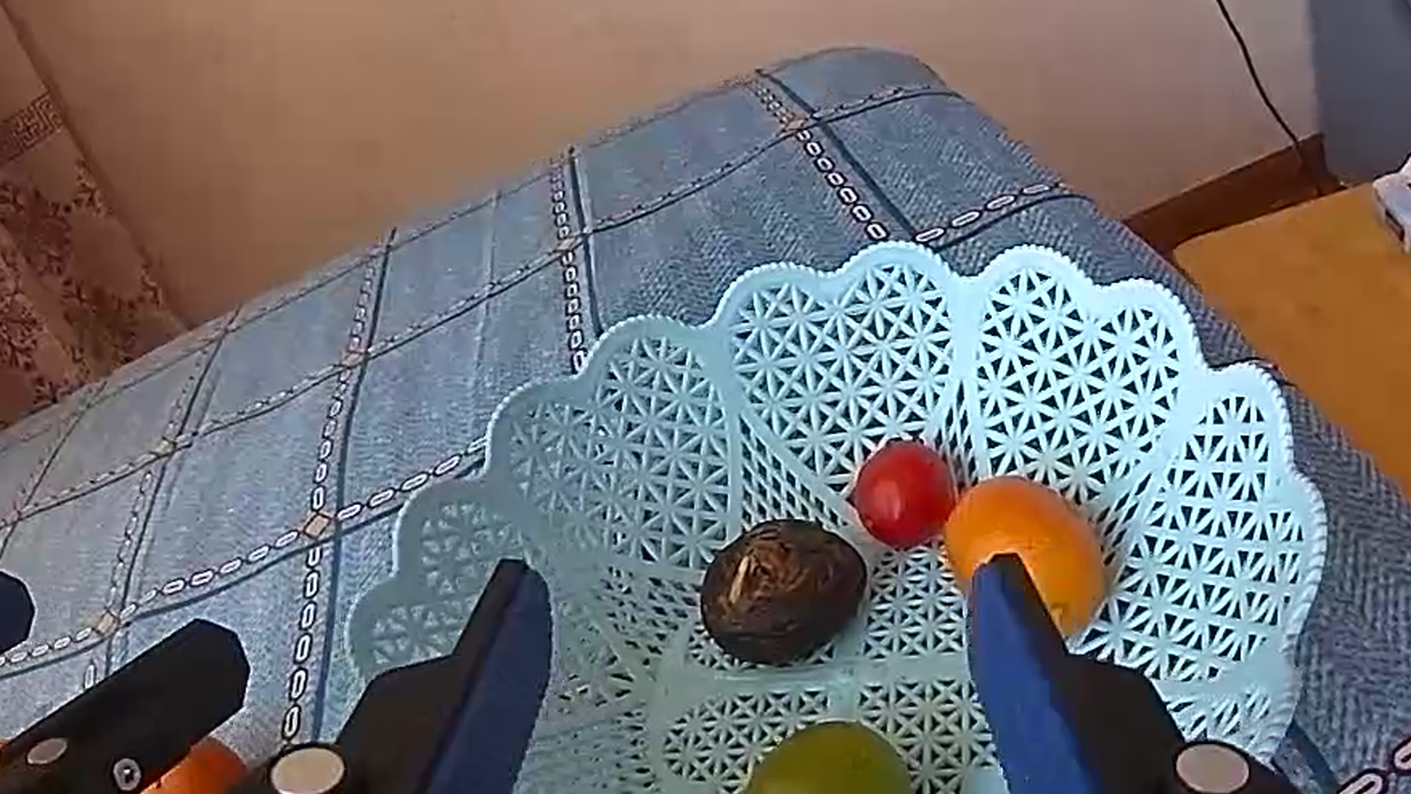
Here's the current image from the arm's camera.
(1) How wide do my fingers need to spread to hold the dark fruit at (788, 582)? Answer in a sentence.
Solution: A gripper closing on the dark fruit at (788, 582) needs an opening of about 4.0 cm.
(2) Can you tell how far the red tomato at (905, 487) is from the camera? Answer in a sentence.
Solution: Measured from the camera, the red tomato at (905, 487) is 25.2 cm away.
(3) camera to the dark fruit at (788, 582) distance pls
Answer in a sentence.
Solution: By my estimate, the dark fruit at (788, 582) is 23.2 cm from the camera.
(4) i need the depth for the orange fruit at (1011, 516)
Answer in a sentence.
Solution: The range from the camera to the orange fruit at (1011, 516) is 21.3 cm.
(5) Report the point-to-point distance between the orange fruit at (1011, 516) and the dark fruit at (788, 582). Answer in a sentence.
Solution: Measured in 3D, the distance from the orange fruit at (1011, 516) to the dark fruit at (788, 582) is 5.6 cm.
